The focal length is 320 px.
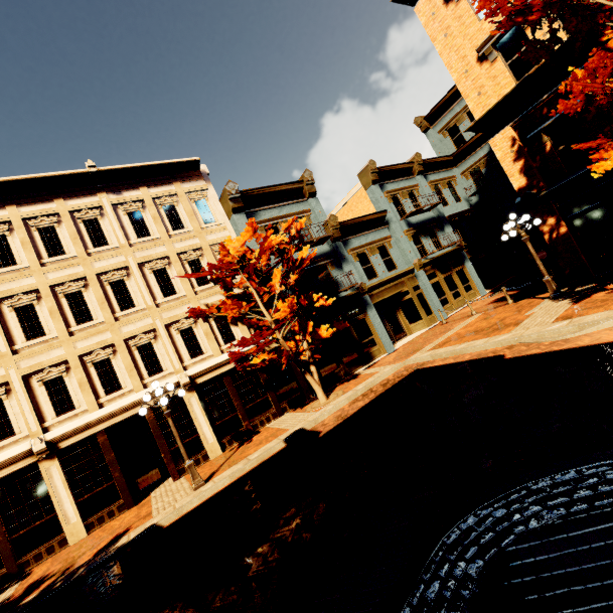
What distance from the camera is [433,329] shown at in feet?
65.2

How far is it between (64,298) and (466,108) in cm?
2896

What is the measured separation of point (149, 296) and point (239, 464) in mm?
7987

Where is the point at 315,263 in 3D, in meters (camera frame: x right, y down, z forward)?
(0.51, -2.39, 17.79)

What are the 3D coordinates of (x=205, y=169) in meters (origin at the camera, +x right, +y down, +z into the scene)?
(-5.46, -7.43, 17.45)

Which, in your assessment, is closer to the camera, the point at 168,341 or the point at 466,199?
the point at 168,341

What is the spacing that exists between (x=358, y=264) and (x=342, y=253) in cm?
133

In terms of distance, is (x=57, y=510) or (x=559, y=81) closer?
(x=57, y=510)

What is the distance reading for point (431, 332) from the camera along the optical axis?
62.8 ft

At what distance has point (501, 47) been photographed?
42.5 ft

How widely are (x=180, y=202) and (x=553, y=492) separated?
16929 mm

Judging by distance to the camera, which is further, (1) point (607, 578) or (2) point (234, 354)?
(2) point (234, 354)

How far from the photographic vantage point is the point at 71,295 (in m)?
12.8

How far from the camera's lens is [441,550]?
3804 mm

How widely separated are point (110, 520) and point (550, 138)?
2168 cm

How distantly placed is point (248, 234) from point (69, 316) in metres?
7.72

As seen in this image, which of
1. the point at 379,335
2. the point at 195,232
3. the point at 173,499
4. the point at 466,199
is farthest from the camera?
the point at 466,199

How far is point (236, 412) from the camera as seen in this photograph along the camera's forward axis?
1423cm

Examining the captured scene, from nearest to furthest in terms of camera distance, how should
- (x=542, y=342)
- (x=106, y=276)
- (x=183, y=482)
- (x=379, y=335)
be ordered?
1. (x=542, y=342)
2. (x=183, y=482)
3. (x=106, y=276)
4. (x=379, y=335)

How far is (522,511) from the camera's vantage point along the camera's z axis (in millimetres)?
3809

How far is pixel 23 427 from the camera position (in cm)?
1103

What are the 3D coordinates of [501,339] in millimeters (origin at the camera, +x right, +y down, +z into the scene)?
(6335, 1076, 10529)

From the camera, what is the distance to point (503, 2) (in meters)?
7.98
